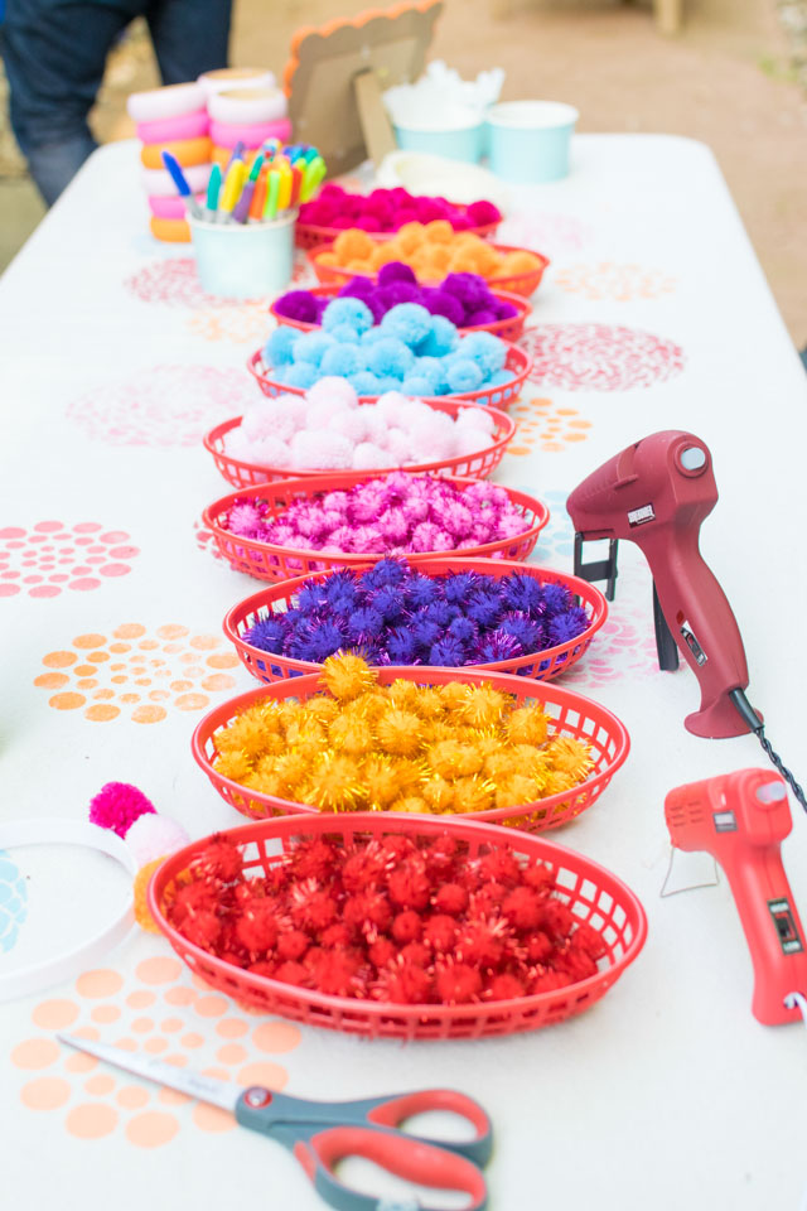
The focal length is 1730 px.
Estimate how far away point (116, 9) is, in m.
2.175
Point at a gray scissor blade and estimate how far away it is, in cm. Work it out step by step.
Location: (162, 1072)
Opposite edges: (57, 1036), (237, 1100)
Size in pixels = √((237 − 57)² + (1100 − 1036)²) = 191 px
Physical size ≈ 8.7 cm
Depth = focal length × physical size / size in pixels = 1730 × 8.7 / 191 = 78.8 cm
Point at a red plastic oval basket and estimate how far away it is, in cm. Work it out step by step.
Location: (418, 1021)
Opposite edges: (153, 915), (641, 941)
Size in pixels = √((641 − 153)² + (941 − 915)²) = 489 px
Physical size ≈ 23.1 cm
Depth = focal length × physical size / size in pixels = 1730 × 23.1 / 489 = 81.7 cm
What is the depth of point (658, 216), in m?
2.007
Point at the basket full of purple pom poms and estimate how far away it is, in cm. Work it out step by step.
Location: (421, 618)
Opposite edges: (225, 626), (607, 614)
Size in pixels = √((607 − 225)² + (626 − 614)²) = 382 px
Physical size ≈ 23.0 cm
Depth = focal length × physical size / size in pixels = 1730 × 23.0 / 382 = 104.2 cm
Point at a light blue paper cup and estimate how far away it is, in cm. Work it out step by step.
Location: (243, 256)
Opposite edges: (196, 257), (293, 255)
Size in pixels = √((293 − 196)² + (257 − 255)²) = 97 px
Physical size ≈ 9.6 cm
Depth = focal length × physical size / size in pixels = 1730 × 9.6 / 97 = 171.2 cm
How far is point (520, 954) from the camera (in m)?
0.809
